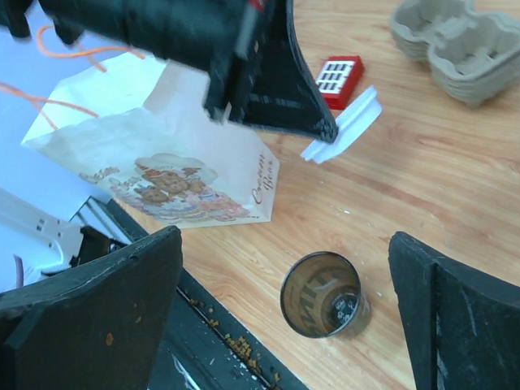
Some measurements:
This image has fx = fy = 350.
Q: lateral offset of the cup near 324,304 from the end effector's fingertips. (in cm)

4 right

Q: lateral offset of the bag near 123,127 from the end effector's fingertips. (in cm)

18 left

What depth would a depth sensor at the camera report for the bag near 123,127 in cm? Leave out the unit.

37

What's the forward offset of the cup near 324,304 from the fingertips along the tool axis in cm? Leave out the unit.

9

